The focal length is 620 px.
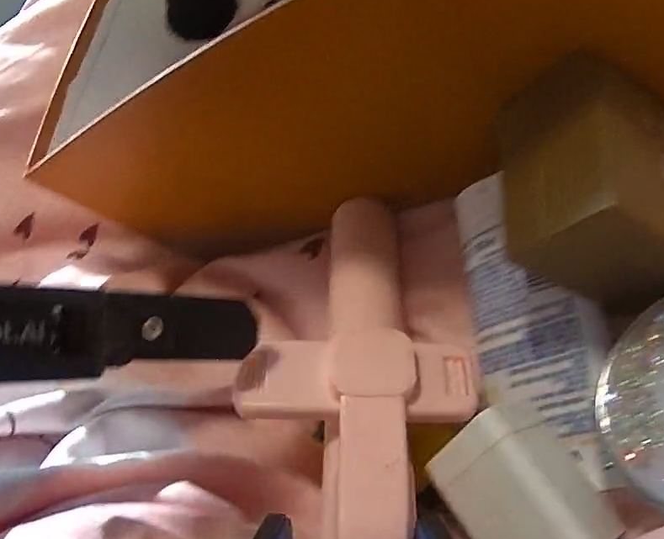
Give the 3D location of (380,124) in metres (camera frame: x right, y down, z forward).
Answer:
(0.017, -0.052, 0.222)

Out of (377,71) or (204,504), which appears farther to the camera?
(377,71)

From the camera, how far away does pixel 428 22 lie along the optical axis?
0.576ft

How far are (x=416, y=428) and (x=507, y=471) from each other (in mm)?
43

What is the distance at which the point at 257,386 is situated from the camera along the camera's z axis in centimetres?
20.4

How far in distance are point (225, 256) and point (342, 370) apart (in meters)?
0.140

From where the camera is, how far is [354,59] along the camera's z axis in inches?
7.62

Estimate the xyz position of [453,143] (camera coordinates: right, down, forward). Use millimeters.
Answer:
(44, -47, 227)

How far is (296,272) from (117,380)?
0.093m

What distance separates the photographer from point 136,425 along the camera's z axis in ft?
0.725

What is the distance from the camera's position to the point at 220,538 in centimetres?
15.9

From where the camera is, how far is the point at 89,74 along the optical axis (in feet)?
1.011

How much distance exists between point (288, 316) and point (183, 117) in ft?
0.323

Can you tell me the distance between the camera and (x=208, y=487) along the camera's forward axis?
185mm

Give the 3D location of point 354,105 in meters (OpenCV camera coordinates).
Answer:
(0.007, -0.057, 0.215)

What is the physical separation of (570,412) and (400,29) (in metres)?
0.129

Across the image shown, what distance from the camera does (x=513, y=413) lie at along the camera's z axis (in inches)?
7.08

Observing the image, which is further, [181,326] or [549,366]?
[549,366]

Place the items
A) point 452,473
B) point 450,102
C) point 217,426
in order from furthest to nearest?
point 217,426 → point 450,102 → point 452,473

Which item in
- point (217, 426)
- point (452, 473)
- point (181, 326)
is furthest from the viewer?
point (217, 426)

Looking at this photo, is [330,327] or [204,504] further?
[330,327]

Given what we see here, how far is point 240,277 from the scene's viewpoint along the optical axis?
0.974 feet

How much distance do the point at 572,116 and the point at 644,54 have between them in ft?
0.113
